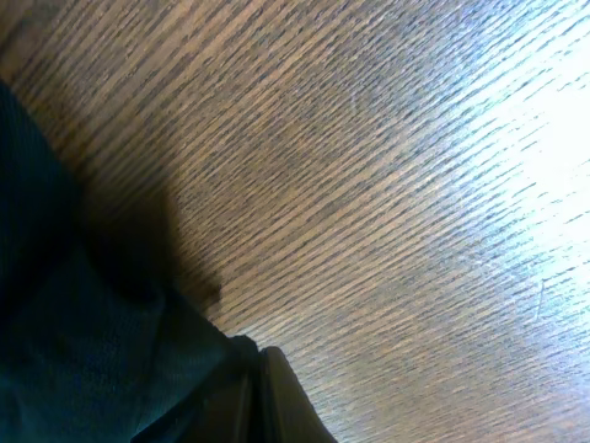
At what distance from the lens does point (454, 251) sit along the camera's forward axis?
0.107 metres

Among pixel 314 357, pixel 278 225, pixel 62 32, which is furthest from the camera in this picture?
pixel 314 357

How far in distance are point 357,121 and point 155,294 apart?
0.228 feet

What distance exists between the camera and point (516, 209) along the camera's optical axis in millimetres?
101

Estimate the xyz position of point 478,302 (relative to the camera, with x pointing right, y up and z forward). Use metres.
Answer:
(0.050, -0.022, 0.114)

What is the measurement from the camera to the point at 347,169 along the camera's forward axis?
0.096m

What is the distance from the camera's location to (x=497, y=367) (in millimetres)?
126

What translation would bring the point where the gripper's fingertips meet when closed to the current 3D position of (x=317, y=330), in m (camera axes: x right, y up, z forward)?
(0.016, 0.002, 0.025)

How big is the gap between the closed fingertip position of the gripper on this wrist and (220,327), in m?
0.028

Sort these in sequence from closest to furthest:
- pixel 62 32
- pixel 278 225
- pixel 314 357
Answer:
pixel 62 32 < pixel 278 225 < pixel 314 357

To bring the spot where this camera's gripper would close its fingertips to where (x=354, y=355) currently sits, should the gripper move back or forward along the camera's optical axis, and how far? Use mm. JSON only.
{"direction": "forward", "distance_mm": 29}

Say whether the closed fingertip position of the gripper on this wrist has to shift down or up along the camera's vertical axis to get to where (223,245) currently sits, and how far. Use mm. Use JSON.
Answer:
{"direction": "up", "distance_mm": 28}

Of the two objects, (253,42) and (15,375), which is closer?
(253,42)

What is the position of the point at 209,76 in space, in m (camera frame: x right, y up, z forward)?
(-0.019, 0.031, 0.085)

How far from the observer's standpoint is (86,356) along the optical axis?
10.4 centimetres

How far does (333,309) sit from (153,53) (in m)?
0.081

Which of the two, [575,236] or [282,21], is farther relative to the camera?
[575,236]

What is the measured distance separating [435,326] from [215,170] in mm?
76

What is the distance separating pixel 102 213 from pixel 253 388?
0.196 feet

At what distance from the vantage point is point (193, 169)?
3.74 inches

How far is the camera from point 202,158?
0.094 meters

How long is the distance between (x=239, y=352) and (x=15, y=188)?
2.62 inches

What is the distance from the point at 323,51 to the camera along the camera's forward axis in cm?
8.3

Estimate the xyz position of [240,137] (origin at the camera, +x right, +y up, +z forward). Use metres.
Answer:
(-0.013, 0.019, 0.091)

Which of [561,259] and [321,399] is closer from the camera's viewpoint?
[561,259]

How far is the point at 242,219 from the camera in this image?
0.101m
